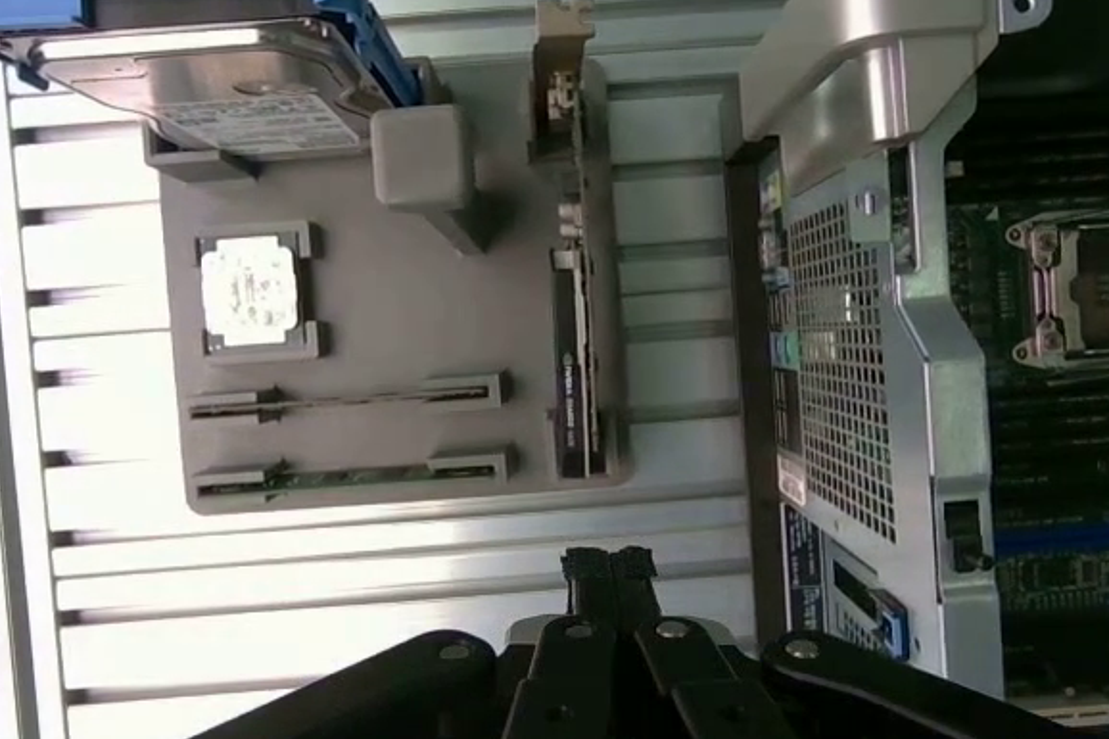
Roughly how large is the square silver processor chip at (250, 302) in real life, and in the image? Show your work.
Real size ~ 5.0 cm
Endpoints: (246, 236), (253, 344)
Size in pixels = sqrt((253 - 246)**2 + (344 - 236)**2) = 108 px
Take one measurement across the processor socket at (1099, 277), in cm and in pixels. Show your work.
Real size ~ 6.9 cm
Endpoints: (1096, 220), (1104, 365)
Size in pixels = sqrt((1104 - 1096)**2 + (365 - 220)**2) = 145 px
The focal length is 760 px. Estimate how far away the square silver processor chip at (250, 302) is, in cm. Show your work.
Depth = focal length * real size / size in pixels = 760 * 5.0 / 108 = 35.2 cm
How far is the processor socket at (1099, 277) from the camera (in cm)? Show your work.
Depth = focal length * real size / size in pixels = 760 * 6.9 / 145 = 36.2 cm
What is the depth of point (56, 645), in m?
0.37
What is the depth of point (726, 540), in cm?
37.2
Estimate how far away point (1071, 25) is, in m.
0.25
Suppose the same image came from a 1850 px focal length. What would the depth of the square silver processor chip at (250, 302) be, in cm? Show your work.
Depth = focal length * real size / size in pixels = 1850 * 5.0 / 108 = 85.6 cm
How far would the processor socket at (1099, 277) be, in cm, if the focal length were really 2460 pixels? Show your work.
Depth = focal length * real size / size in pixels = 2460 * 6.9 / 145 = 117.1 cm
